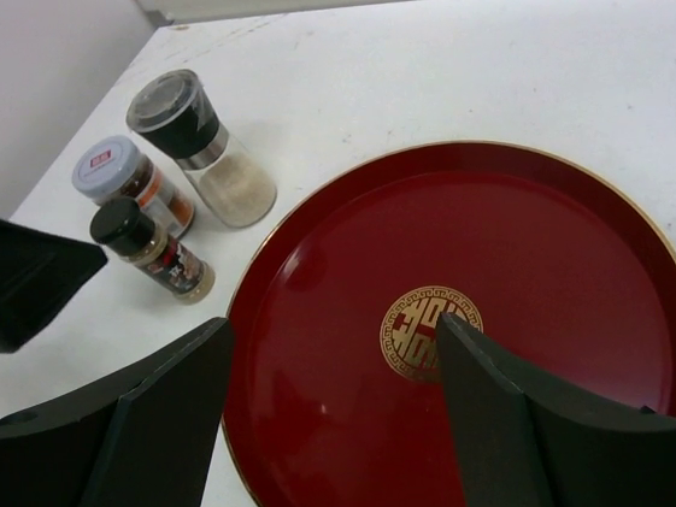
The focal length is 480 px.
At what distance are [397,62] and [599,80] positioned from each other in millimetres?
193

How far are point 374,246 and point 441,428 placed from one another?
14.7 cm

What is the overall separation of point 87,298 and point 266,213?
20.0 cm

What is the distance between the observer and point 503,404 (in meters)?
0.082

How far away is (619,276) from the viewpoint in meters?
0.293

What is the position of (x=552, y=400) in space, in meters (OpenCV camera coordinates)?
(0.036, 0.025, 0.077)

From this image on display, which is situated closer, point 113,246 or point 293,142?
point 113,246

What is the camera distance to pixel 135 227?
1.111ft

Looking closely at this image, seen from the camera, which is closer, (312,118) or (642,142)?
(642,142)

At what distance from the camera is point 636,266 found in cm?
29.2

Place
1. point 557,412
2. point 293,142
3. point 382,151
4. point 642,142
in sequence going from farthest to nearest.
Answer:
point 293,142 → point 382,151 → point 642,142 → point 557,412

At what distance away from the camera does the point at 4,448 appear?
0.054 m

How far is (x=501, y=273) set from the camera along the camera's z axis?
32.3cm

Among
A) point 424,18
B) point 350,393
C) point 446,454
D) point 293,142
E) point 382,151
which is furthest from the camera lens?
point 424,18

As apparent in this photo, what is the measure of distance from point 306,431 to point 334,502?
49 mm

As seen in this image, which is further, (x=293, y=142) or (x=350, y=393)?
(x=293, y=142)

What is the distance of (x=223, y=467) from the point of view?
0.324 meters

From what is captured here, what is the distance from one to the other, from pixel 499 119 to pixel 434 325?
194 mm

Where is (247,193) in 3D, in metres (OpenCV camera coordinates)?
(-0.078, -0.052, 0.415)

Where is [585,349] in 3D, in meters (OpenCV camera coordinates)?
(0.148, 0.058, 0.278)

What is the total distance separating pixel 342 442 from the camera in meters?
0.301

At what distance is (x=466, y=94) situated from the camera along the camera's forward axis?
1.405ft

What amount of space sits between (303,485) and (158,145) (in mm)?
262
